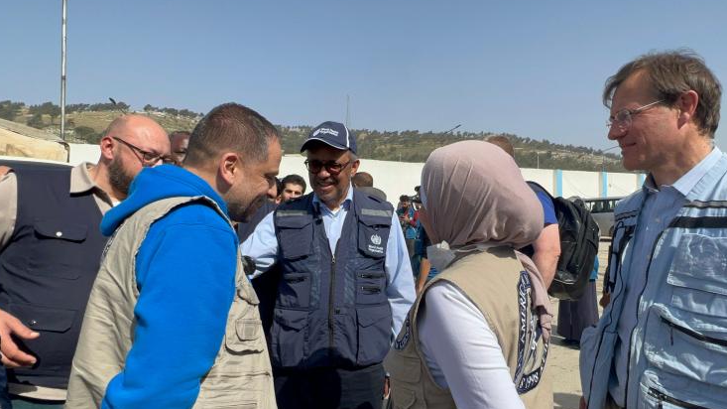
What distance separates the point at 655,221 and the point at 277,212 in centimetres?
174

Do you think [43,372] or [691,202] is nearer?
[691,202]

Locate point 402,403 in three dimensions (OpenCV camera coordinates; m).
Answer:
(0.10, 0.53, 1.30)

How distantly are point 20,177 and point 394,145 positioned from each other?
54.2m

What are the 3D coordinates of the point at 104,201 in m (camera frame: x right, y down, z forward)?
(-1.21, -0.01, 2.41)

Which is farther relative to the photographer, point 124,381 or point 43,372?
point 43,372

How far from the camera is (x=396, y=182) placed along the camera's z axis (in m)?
23.8

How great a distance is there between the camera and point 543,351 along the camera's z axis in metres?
1.41

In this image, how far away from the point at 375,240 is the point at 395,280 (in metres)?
0.27

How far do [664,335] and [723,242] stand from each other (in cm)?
34

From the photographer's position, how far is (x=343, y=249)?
8.34 feet

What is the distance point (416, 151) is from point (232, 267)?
164 feet

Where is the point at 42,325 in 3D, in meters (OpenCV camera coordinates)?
(-1.29, 0.49, 2.05)

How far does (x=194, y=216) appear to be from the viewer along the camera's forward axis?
1.38m

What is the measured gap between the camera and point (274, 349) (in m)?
2.40

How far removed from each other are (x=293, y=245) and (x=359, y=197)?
0.49 m

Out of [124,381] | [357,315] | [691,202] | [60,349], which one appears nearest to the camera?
[124,381]

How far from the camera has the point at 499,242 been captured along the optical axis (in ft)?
4.45

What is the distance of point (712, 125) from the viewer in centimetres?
173

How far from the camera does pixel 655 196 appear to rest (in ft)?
5.97

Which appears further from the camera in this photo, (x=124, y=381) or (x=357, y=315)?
(x=357, y=315)

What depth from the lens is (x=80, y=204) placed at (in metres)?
2.27

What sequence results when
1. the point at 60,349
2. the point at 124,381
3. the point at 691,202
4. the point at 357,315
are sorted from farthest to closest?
the point at 357,315 > the point at 60,349 > the point at 691,202 > the point at 124,381
